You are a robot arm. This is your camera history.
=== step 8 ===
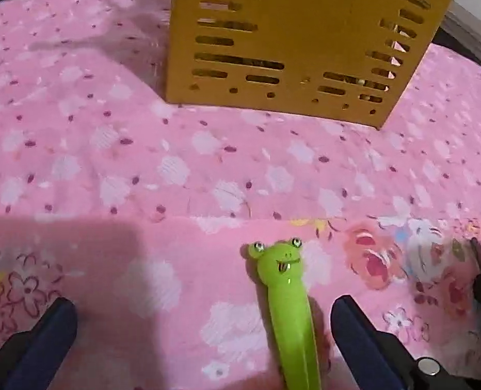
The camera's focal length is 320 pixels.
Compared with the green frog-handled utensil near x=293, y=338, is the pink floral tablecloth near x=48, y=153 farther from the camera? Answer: yes
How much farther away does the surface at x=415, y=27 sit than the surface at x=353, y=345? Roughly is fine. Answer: The gap is 2 inches.
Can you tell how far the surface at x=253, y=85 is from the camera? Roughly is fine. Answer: I'd say 7 inches.
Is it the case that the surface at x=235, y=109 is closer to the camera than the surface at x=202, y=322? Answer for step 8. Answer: no
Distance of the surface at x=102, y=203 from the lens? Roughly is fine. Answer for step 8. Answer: Estimated at 5 inches.
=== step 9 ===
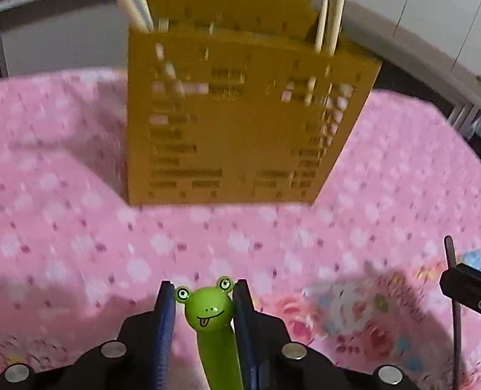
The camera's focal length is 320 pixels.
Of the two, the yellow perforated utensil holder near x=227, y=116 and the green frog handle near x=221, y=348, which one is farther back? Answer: Looks like the yellow perforated utensil holder.
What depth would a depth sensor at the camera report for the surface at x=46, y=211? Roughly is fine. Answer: The depth is 8 inches.
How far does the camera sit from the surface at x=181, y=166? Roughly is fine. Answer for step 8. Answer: Roughly 6 inches.
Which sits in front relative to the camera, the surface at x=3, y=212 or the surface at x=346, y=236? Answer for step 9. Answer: Closer: the surface at x=3, y=212
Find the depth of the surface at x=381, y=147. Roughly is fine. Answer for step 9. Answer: 14 inches.
